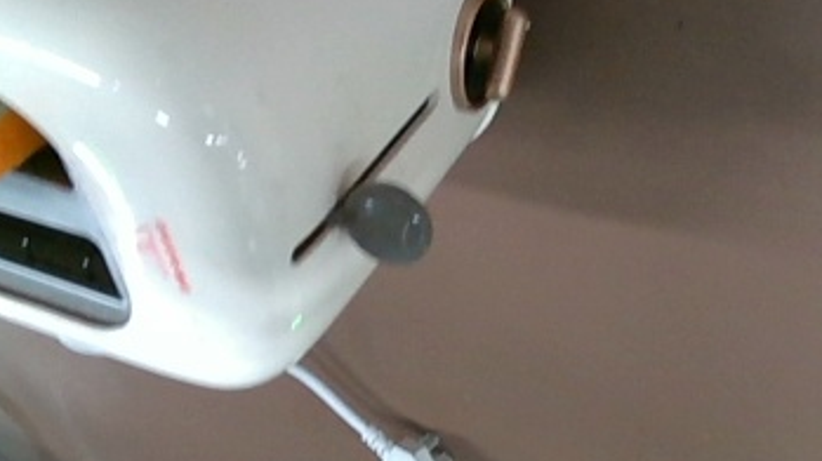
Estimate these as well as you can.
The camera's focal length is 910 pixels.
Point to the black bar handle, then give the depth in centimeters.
This image doesn't seem to have a black bar handle in it.
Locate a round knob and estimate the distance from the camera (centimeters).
(484, 43), 28.7 centimetres
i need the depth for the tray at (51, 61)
I don't see the tray anywhere in the frame.
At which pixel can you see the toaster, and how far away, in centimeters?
(128, 31), 19.8 centimetres
